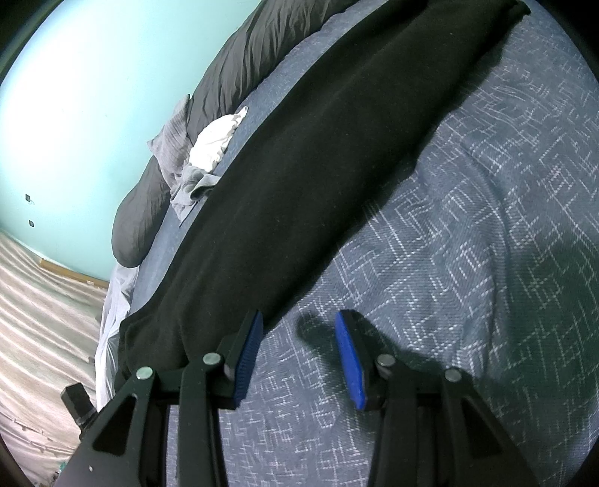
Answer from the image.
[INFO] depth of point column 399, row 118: 4.4 in
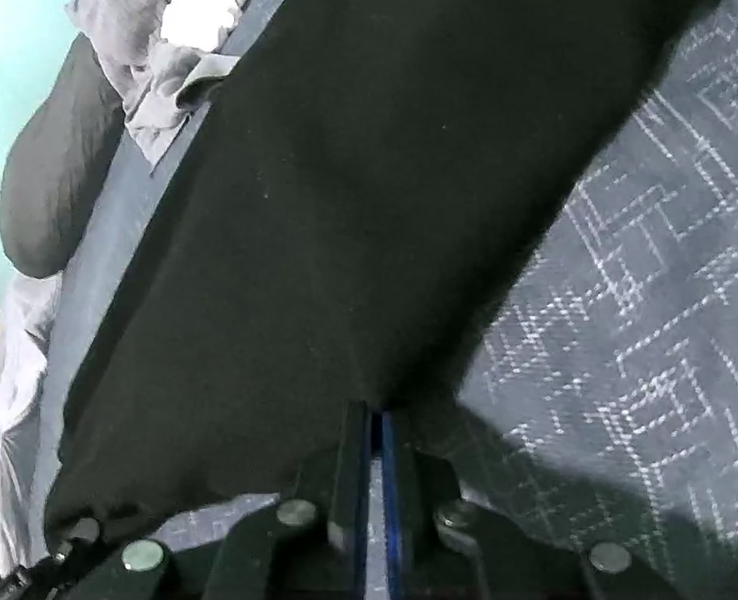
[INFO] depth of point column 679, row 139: 3.7 in
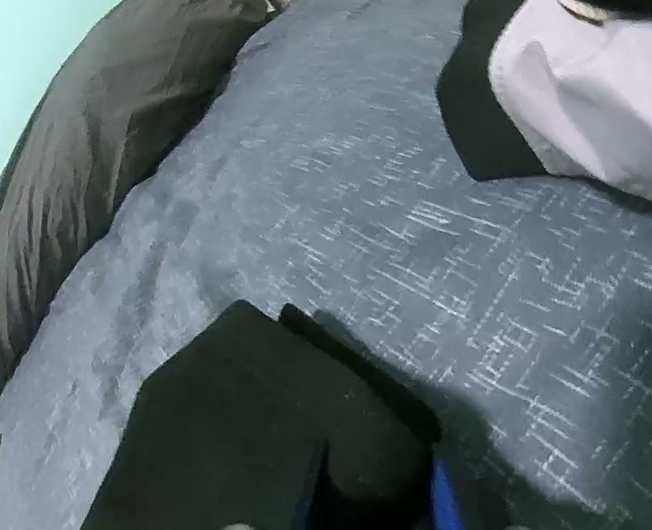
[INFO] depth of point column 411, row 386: 5.5 in
